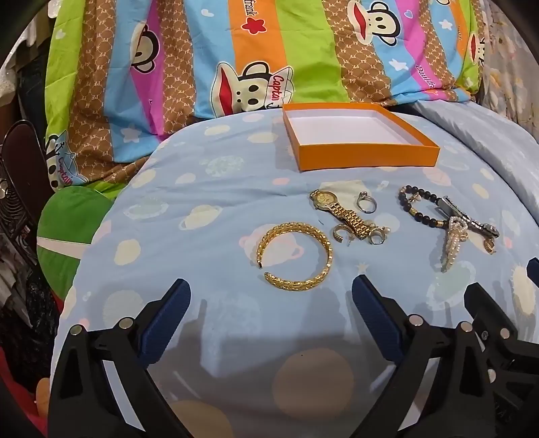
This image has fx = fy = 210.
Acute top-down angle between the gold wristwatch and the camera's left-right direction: 63°
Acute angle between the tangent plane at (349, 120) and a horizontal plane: 3°
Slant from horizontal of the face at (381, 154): 88°
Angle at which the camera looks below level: 45°
